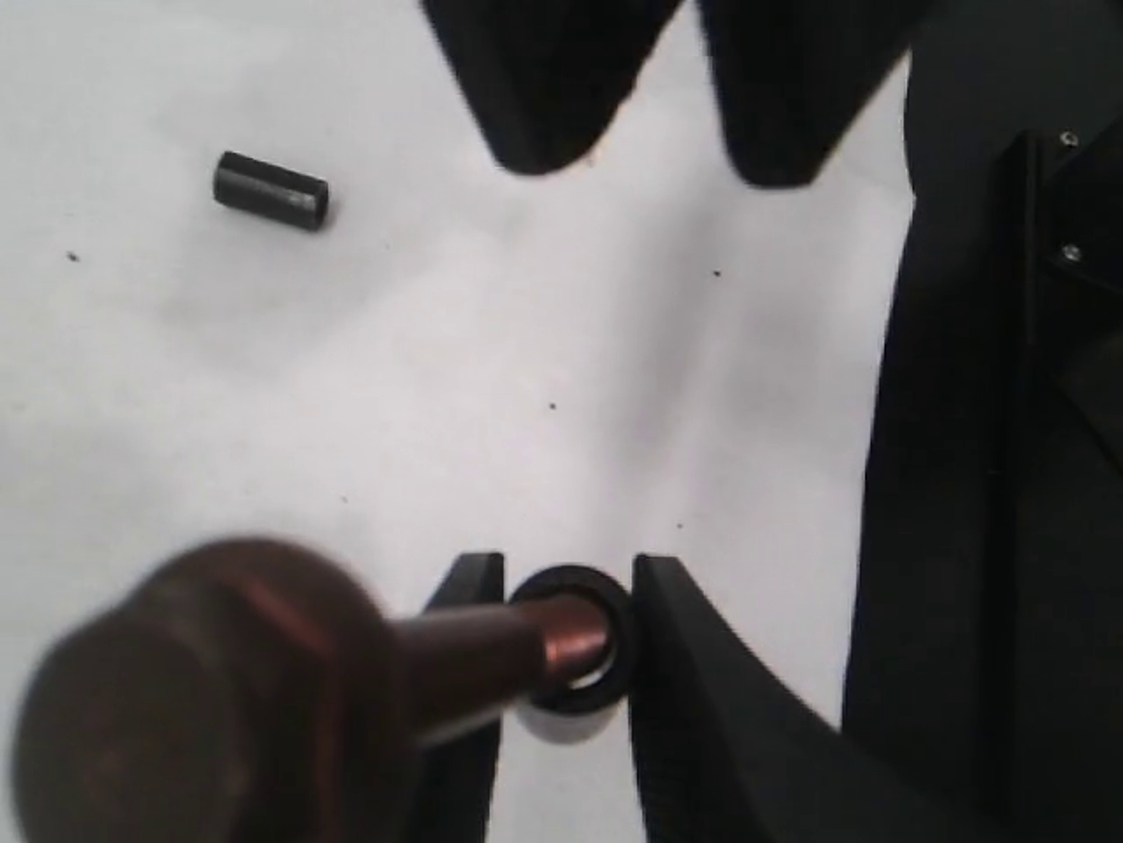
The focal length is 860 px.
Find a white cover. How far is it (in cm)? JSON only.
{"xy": [353, 389], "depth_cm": 26.7}
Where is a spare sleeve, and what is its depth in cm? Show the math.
Pixel: (272, 187)
Edge pixels: (264, 216), (279, 168)
Size in the image = sqrt((279 - 264)**2 + (216 - 168)**2) = 50 px
Physical size ~ 1.6 cm
Depth = focal length * physical size / size in the image = 860 * 1.6 / 50 = 27.5 cm
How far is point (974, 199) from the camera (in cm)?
37.1
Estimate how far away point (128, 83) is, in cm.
29.7
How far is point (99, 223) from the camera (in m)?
0.272
